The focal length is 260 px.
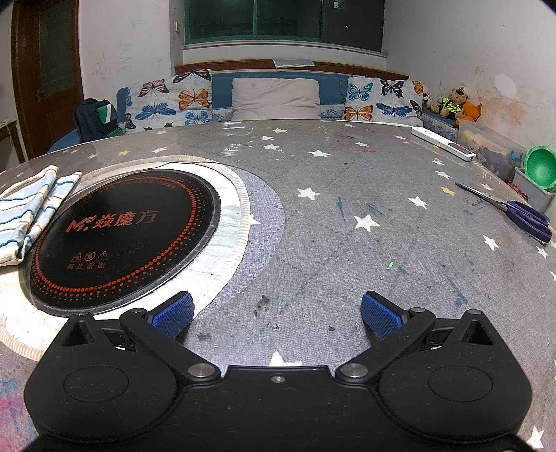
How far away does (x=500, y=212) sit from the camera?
253 mm

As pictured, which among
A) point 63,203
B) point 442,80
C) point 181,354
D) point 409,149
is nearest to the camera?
point 181,354

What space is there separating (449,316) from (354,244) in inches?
3.72

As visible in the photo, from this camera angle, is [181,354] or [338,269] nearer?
[181,354]

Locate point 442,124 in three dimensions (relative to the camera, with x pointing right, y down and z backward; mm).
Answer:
(1125, -729, -1412)

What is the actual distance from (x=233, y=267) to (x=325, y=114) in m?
1.795

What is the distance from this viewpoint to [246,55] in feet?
6.525

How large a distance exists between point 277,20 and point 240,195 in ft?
8.723

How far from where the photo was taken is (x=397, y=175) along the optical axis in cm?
31.0

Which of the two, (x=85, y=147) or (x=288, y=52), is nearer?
(x=85, y=147)

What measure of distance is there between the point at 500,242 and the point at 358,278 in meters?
0.187

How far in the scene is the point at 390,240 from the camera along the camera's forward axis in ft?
0.673

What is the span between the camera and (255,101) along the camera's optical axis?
5.101 ft

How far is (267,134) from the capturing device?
422 mm

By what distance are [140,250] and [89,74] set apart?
2234 mm

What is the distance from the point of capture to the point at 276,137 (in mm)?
406

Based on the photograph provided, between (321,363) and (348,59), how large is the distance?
2.809 meters

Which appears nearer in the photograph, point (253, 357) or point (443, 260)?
point (253, 357)

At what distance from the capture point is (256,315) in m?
0.148

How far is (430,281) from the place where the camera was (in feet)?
0.550

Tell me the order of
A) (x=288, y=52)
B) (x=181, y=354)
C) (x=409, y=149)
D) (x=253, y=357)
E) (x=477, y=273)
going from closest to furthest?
(x=181, y=354) < (x=253, y=357) < (x=477, y=273) < (x=409, y=149) < (x=288, y=52)

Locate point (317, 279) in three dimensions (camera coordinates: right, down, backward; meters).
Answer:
(0.026, 0.032, -0.172)

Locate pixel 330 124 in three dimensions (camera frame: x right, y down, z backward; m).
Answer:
(0.108, -0.221, -0.496)
